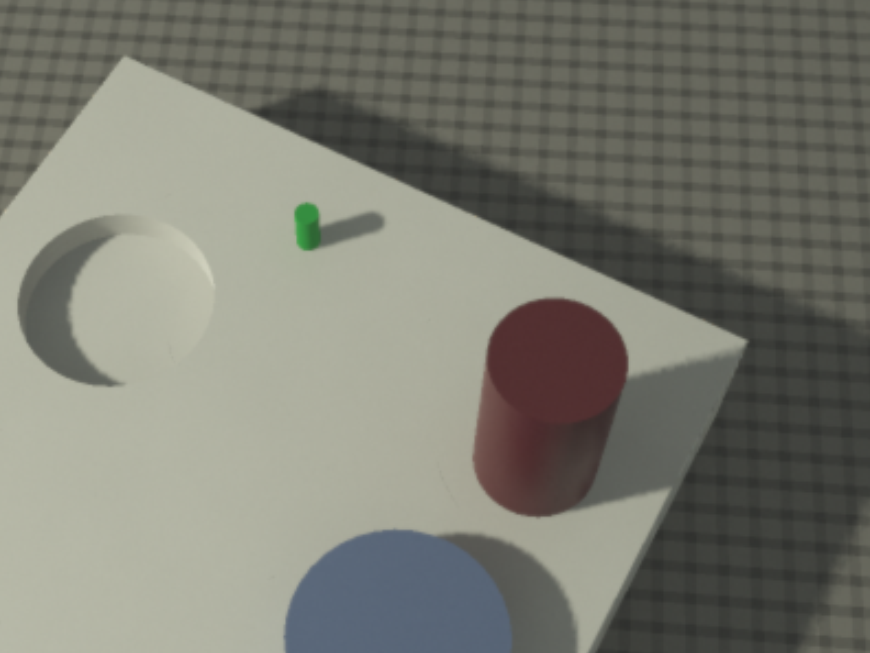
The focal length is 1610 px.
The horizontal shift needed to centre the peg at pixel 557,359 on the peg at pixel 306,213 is 8.5 cm.
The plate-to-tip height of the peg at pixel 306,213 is 1.4 cm.
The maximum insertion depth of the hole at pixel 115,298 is 1.0 cm.
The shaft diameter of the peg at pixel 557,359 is 3.1 cm.
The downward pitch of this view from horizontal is 62°.
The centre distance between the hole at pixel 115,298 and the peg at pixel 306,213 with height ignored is 5.3 cm.
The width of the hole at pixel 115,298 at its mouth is 5.2 cm.
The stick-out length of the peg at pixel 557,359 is 5.4 cm.
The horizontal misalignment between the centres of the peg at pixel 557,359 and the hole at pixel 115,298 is 11.7 cm.
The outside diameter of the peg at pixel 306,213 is 0.6 cm.
